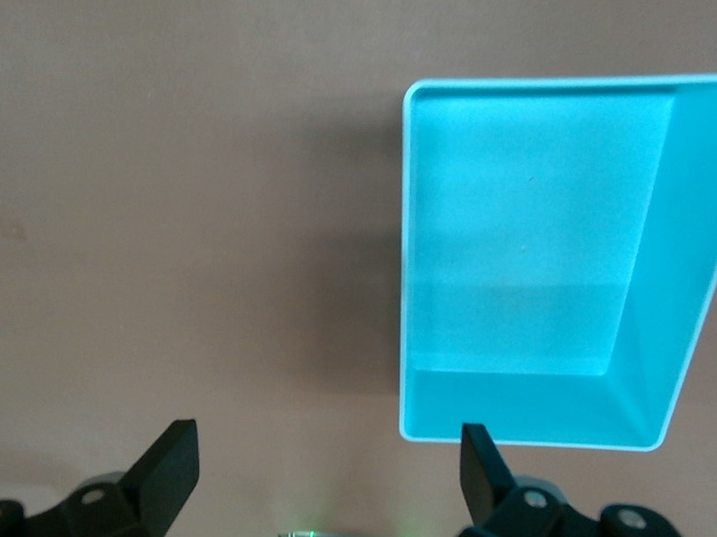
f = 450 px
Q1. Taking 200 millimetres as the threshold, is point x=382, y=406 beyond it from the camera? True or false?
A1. true

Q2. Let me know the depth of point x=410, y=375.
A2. 469 millimetres

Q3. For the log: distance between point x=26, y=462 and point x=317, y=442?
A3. 435 millimetres

